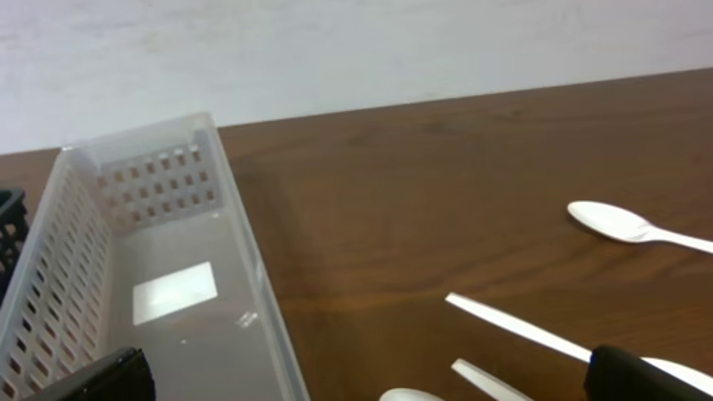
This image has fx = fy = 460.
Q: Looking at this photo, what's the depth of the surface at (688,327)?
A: ~27.0 cm
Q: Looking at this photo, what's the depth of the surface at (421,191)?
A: ~42.9 cm
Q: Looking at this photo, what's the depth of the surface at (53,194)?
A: ~31.8 cm
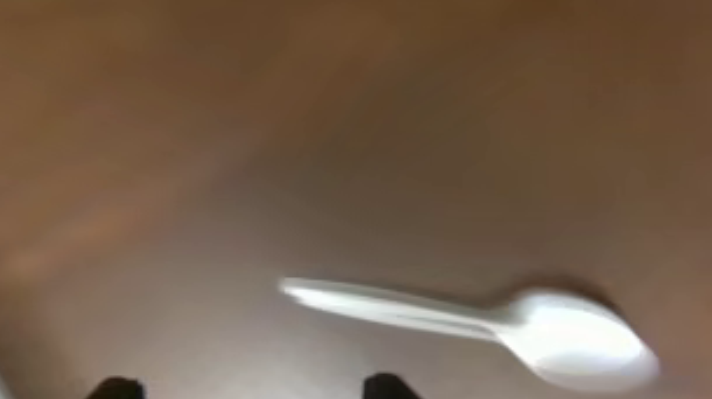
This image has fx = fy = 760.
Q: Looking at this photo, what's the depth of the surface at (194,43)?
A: ~35.3 cm
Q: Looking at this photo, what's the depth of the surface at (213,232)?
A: ~36.9 cm
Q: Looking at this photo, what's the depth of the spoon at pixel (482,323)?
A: ~38.8 cm
